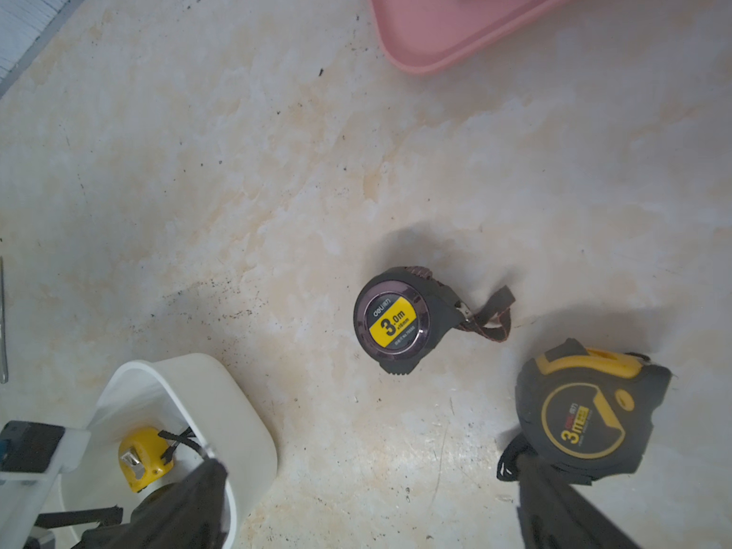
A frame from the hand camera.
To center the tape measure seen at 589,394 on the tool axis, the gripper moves 109 millimetres right and 32 millimetres down.
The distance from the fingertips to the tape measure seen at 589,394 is 129 millimetres.
